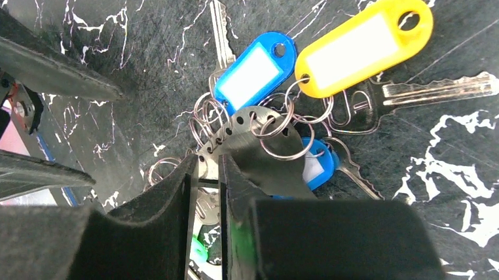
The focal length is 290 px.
Q: Which object is closer to the gripper's fingertips, the yellow-tagged key at (369, 44) or the small blue-headed key at (262, 67)? Answer in JSON.
A: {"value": "small blue-headed key"}
Q: Which way, up or down in the image, would the silver key at (349, 168) have to slide to end up at the small blue-headed key at (262, 67)? Answer in JSON.
A: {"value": "up"}
Q: gripper left or right of the silver key at (349, 168)? Answer in JSON.
A: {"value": "left"}
